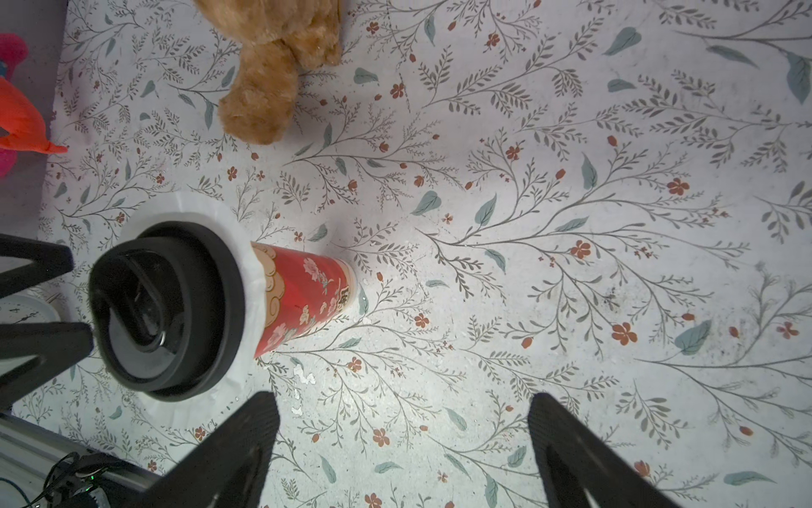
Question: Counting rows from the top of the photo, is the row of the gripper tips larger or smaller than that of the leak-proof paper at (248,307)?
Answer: larger

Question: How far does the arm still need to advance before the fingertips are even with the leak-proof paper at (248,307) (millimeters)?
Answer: 60

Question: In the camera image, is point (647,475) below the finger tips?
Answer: yes

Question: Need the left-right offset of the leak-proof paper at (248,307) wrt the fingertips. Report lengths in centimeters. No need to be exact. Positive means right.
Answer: -8

